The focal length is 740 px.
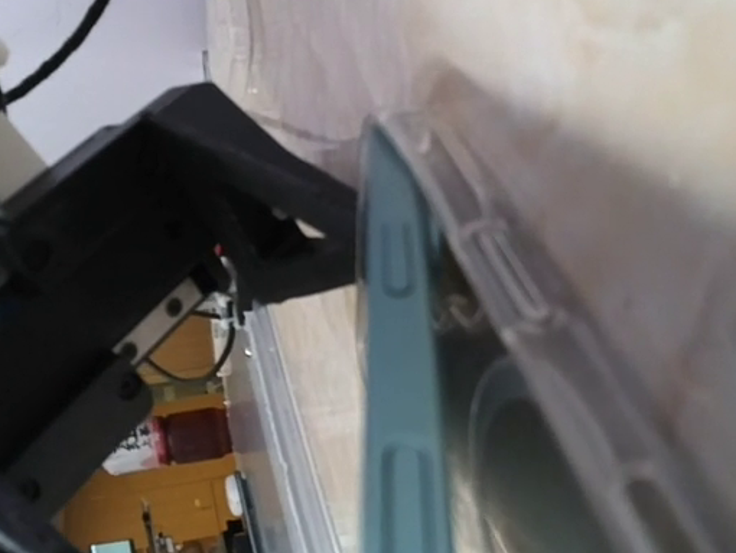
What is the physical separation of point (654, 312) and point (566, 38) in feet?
0.118

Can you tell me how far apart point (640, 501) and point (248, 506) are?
755mm

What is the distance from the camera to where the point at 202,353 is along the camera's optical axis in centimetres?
174.6

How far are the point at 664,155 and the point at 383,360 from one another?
0.042 metres

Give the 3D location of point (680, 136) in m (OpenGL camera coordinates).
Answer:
(0.032, 0.014, -0.071)

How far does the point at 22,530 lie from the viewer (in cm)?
11.6

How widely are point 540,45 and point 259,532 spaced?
2.386 feet

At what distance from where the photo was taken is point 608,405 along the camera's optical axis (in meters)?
0.088

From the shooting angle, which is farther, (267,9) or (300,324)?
(300,324)

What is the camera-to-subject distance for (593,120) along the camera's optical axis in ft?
0.280

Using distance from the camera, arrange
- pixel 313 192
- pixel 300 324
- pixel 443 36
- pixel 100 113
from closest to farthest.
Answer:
pixel 443 36 → pixel 313 192 → pixel 300 324 → pixel 100 113

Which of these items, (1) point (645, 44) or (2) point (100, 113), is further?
(2) point (100, 113)

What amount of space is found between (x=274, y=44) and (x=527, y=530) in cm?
22.9

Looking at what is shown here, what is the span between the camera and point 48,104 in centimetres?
69.8

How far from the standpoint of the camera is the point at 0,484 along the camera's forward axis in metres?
0.122

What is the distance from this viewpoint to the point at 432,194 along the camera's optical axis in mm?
119

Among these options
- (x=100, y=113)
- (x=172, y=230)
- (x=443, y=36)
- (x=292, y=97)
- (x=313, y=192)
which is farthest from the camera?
(x=100, y=113)

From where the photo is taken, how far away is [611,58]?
8.0cm

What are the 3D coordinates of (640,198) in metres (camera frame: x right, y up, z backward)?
(0.030, 0.009, -0.079)

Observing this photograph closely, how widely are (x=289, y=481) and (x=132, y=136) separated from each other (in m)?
0.277

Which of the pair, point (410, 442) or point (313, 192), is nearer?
point (410, 442)

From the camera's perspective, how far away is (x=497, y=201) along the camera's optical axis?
114 millimetres

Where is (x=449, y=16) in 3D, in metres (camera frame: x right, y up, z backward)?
(0.014, 0.045, -0.122)
